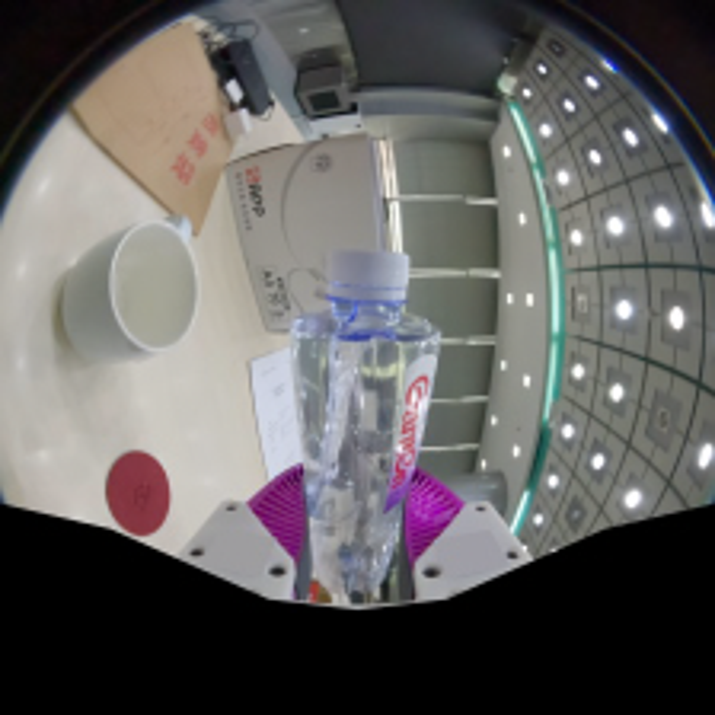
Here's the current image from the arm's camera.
How much distance separates the camera from the white cup at (148, 288)?
=> 16.0 cm
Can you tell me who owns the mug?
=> I can't tell who owns the mug from this photo.
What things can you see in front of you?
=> I can see a clear bottle in my gripper, a white mug, a round red disc, a cardboard box, a brown paper envelope and some paper on a pale table.
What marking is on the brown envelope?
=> Red printed characters
